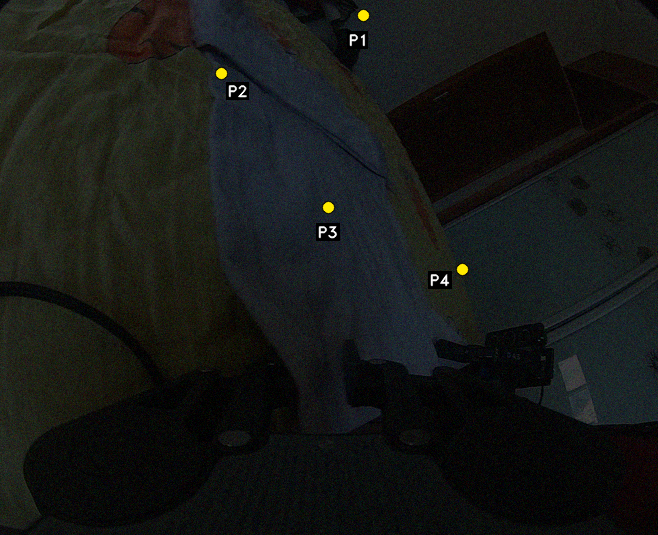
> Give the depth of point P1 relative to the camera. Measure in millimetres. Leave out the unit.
1555
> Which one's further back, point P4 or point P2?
point P4
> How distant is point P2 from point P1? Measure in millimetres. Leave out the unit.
2149
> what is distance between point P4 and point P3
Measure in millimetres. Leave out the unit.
1189
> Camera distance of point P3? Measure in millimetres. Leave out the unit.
241
